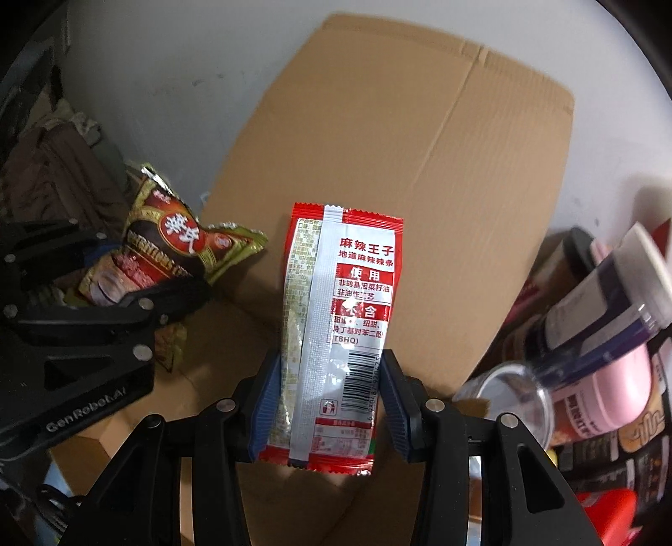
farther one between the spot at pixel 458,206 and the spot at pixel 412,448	the spot at pixel 458,206
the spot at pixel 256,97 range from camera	25 cm
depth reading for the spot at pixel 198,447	5 cm
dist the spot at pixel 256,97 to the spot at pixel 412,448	37 cm
